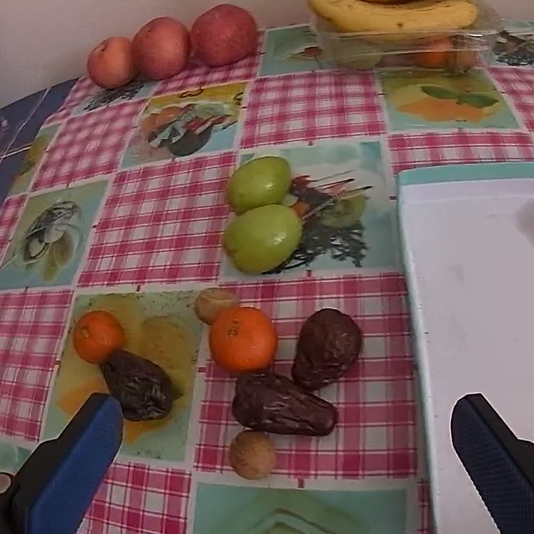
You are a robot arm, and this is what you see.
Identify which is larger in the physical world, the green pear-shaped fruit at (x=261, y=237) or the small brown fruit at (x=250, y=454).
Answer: green pear-shaped fruit
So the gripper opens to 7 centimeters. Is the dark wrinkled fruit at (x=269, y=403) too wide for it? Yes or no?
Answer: No.
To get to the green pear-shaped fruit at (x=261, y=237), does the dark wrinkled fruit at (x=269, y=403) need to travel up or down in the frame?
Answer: up
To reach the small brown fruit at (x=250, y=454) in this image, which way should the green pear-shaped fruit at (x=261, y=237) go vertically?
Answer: down
